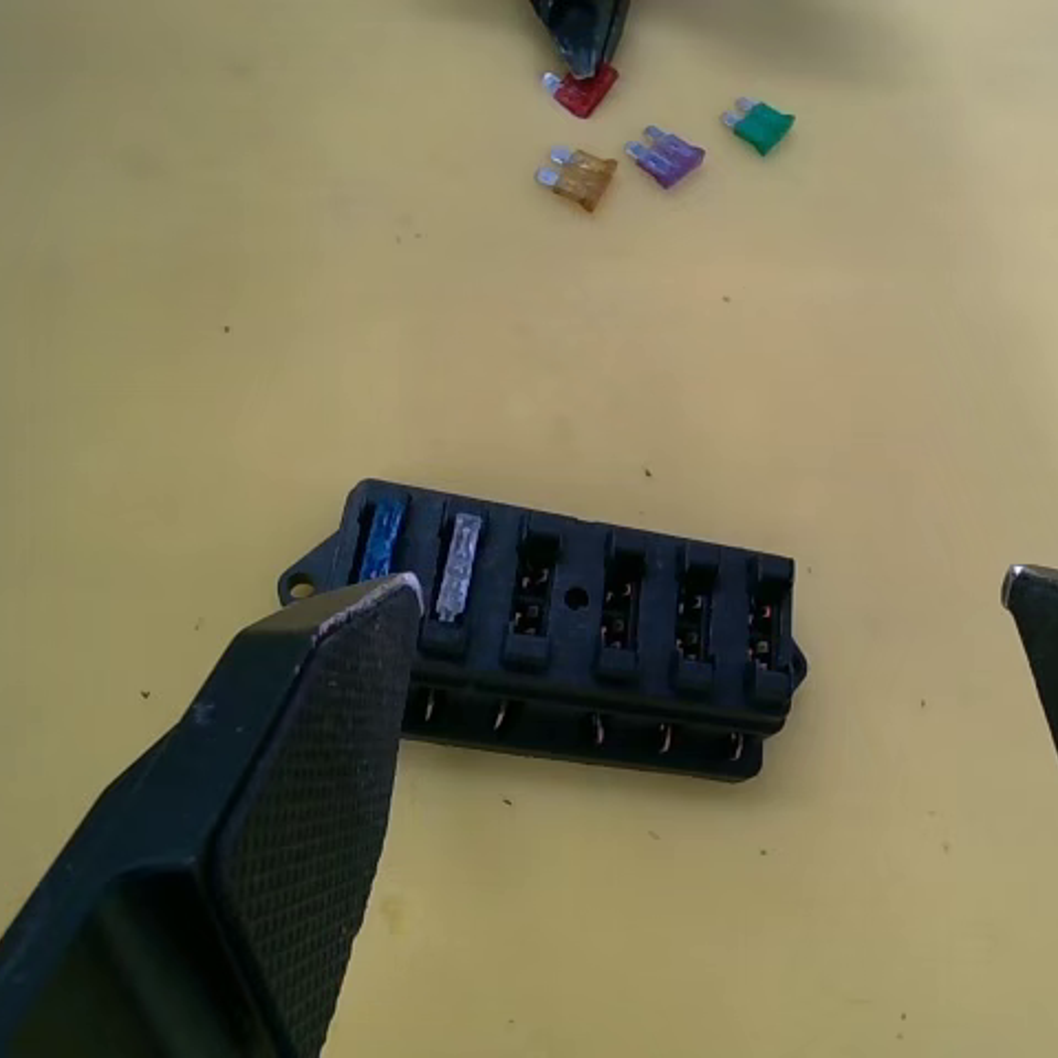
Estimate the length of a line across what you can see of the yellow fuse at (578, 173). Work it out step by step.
True size ≈ 1.7 cm
Endpoints: (552, 159), (604, 187)
Apparent size = √((604 - 552)² + (187 - 159)²) = 59 px
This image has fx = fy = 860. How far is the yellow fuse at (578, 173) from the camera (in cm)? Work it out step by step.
Distance = focal length × true size / apparent size = 860 × 1.7 / 59 = 24.8 cm
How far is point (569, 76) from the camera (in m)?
0.251
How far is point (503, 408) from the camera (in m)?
0.208
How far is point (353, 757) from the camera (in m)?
0.081
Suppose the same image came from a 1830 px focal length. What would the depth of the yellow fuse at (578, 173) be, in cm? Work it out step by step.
Distance = focal length × true size / apparent size = 1830 × 1.7 / 59 = 52.7 cm
